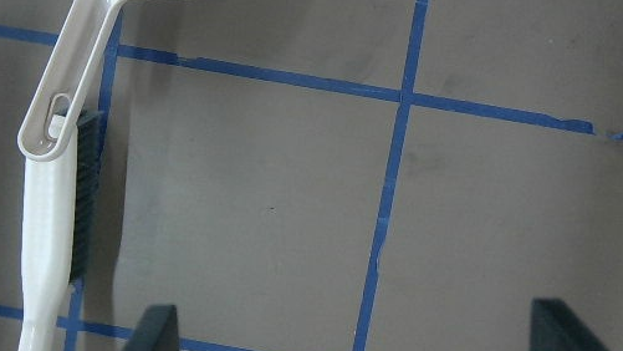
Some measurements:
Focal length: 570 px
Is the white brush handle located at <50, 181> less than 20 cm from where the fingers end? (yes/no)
no
